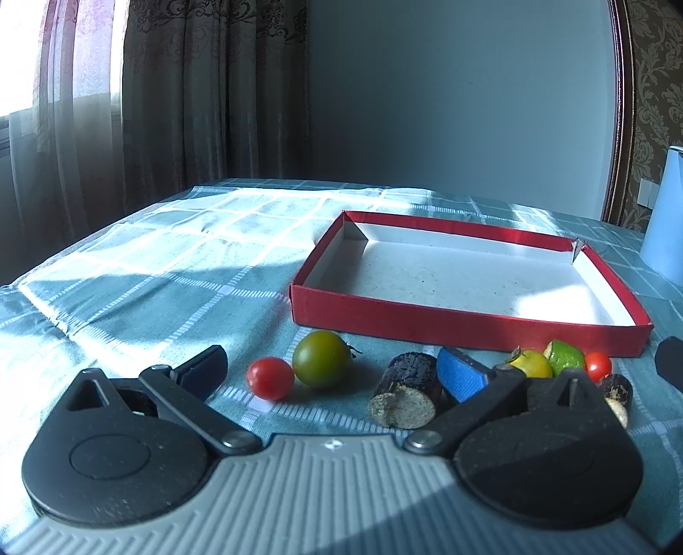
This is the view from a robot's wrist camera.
Width across the green tomato @ x=321, y=361, please.
Answer:
Looks like 34 millimeters.
How far is the green tomato @ x=321, y=361 from me, looking through this camera?
Answer:
Roughly 173 millimeters from the viewpoint.
Who is nearer to the camera, the red tomato @ x=269, y=376 or the red box @ x=406, y=278?
Answer:
The red tomato is closest.
